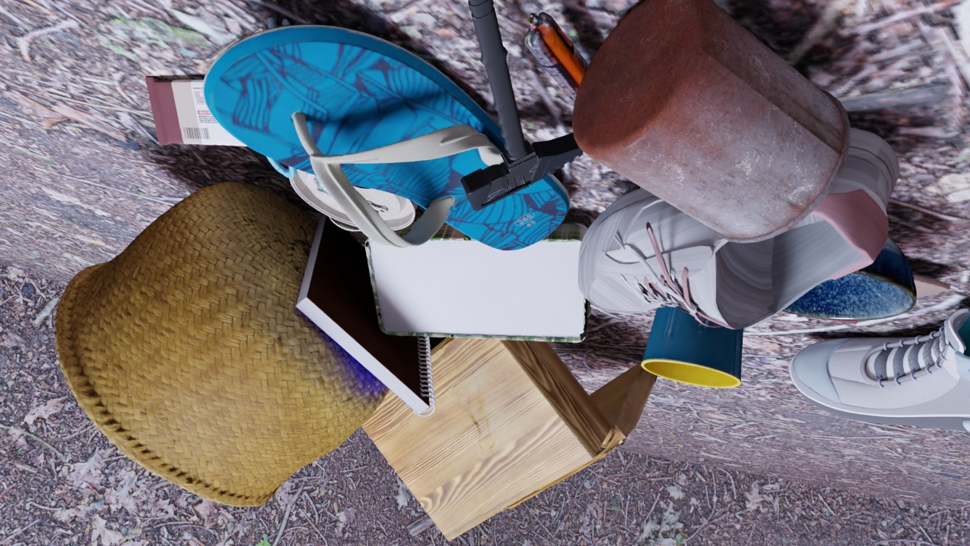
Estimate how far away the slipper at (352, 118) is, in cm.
47.7
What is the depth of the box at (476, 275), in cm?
65.1
